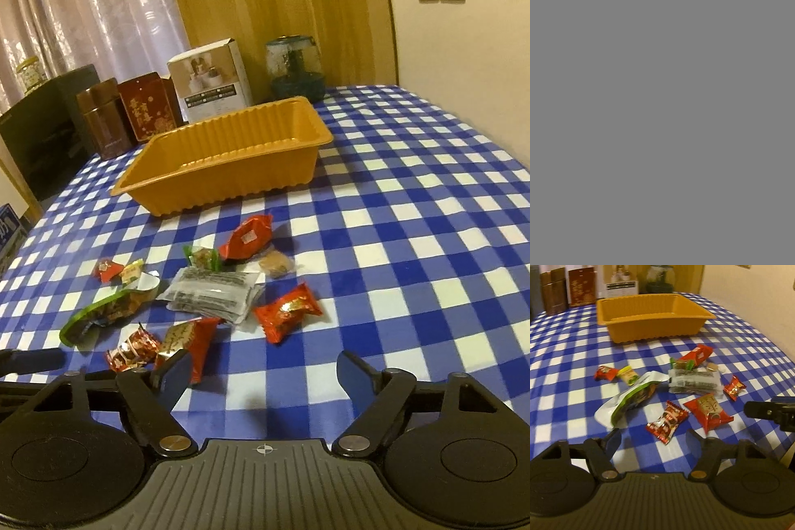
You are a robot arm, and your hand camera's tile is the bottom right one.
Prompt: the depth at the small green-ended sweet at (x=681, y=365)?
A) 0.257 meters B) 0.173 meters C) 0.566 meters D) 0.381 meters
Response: A

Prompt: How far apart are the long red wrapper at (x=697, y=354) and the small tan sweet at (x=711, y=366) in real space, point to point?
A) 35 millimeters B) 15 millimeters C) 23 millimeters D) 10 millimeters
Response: A

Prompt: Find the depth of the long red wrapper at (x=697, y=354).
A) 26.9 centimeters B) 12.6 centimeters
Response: A

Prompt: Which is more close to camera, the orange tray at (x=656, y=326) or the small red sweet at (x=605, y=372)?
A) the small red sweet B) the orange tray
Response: A

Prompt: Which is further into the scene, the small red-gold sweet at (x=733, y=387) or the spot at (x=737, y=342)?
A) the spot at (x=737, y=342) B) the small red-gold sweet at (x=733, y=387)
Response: A

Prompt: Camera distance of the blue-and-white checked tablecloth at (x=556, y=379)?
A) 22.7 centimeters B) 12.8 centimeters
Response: A

